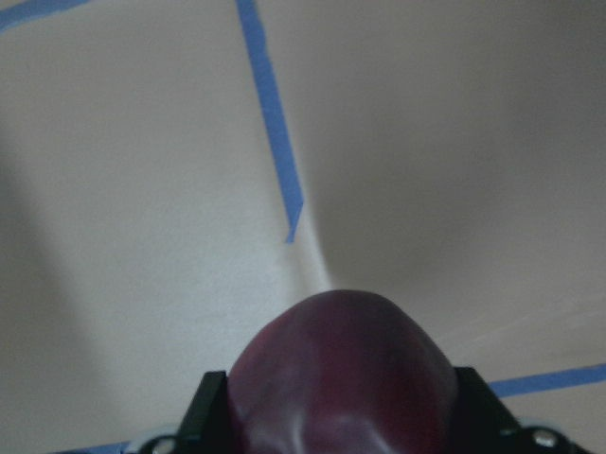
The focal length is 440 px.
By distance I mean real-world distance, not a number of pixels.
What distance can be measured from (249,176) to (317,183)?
1.38 inches

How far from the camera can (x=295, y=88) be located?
21.1 cm

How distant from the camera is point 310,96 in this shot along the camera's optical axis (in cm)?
21.1

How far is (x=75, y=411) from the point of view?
0.874 feet

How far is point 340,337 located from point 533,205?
12.9 cm

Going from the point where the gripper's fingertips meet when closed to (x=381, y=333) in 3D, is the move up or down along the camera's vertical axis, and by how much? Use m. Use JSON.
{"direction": "up", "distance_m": 0.024}

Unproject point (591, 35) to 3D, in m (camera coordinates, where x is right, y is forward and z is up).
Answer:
(0.125, 0.192, 0.084)

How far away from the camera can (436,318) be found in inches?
9.01

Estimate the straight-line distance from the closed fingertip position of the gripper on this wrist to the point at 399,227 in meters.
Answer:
0.091

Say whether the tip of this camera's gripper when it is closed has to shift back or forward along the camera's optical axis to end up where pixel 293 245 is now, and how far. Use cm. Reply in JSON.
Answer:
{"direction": "forward", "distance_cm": 6.9}

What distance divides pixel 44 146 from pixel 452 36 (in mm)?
213

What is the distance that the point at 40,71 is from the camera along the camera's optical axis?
0.731 ft

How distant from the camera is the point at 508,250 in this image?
0.217 metres

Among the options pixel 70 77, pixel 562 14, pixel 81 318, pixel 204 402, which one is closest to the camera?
pixel 204 402

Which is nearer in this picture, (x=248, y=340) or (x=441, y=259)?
(x=441, y=259)

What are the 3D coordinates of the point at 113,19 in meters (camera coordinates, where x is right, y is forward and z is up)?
(-0.096, 0.213, 0.100)

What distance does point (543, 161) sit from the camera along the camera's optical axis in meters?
0.206

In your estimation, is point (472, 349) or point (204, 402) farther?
point (472, 349)

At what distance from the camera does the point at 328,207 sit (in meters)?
0.222

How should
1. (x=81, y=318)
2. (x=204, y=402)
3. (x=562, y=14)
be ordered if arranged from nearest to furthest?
(x=204, y=402), (x=562, y=14), (x=81, y=318)

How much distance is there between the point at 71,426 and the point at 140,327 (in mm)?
86

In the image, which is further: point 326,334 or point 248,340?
point 248,340

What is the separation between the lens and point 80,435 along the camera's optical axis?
270 millimetres

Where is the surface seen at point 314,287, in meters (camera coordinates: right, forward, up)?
(0.003, 0.232, -0.034)

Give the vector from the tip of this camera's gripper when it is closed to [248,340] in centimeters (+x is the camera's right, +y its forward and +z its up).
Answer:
(-4.4, 8.4, -0.5)

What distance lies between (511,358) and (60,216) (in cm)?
25.4

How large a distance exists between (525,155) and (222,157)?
0.483ft
